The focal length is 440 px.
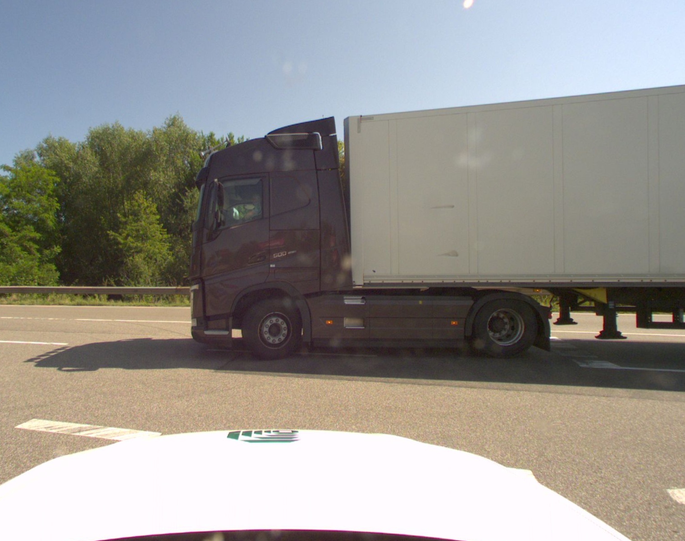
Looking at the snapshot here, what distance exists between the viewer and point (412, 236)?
7.76 meters

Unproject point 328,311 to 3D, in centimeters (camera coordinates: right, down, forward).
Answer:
(-28, 66, 725)

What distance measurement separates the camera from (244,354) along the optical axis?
7.24 m

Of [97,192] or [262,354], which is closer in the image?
[262,354]

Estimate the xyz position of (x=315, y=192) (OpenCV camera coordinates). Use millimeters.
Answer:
(-489, -1282, 7265)

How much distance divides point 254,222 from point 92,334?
17.6ft

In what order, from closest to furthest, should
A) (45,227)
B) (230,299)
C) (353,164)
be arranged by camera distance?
(230,299), (353,164), (45,227)

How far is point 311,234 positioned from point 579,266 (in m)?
4.21

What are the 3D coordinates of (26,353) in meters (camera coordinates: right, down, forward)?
(-5.75, 1.51, 7.04)

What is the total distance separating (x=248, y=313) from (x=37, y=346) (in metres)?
4.34

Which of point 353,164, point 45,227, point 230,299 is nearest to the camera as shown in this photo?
point 230,299

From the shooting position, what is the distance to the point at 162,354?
23.6 ft

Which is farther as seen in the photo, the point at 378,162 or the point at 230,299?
the point at 378,162

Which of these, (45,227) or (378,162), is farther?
(45,227)

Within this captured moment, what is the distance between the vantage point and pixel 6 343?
7931 mm

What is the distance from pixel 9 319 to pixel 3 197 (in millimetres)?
21282

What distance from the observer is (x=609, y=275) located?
739 centimetres

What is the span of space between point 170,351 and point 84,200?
95.2 ft

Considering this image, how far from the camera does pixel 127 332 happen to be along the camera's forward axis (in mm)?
9618

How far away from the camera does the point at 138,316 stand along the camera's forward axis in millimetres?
12578

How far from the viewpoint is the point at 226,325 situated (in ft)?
23.7

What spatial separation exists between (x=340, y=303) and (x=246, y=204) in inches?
139

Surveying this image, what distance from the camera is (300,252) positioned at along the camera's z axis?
736 centimetres
